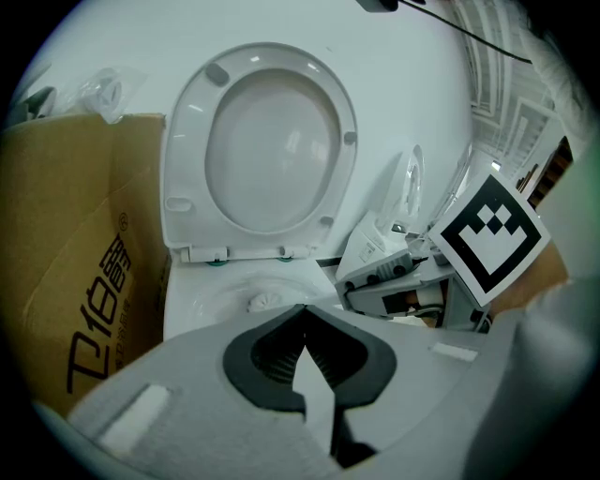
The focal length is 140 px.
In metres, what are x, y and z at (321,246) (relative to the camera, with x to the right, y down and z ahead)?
(0.053, 0.024, 0.377)

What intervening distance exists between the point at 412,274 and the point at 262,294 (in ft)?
1.108

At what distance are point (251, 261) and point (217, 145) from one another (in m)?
0.241

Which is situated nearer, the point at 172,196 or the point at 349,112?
the point at 172,196

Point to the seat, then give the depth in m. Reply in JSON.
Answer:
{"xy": [267, 151], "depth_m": 0.217}

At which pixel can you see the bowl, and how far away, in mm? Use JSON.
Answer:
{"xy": [220, 292], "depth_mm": 262}

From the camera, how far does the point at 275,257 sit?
340mm

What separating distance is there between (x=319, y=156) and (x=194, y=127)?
22.1 cm

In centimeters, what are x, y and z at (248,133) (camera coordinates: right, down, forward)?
(-8.4, -16.5, 18.8)

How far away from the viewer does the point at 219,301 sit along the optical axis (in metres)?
0.279

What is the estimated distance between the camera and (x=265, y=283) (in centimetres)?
34.2

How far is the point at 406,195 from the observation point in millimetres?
599

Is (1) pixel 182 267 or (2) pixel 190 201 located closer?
(2) pixel 190 201

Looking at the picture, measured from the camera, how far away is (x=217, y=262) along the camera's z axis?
26.7cm

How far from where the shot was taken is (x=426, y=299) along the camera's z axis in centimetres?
8.7

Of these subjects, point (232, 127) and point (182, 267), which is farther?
point (182, 267)

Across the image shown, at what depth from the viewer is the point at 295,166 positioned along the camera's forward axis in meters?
0.253

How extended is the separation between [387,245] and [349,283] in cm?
63.4

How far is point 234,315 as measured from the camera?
0.314 metres
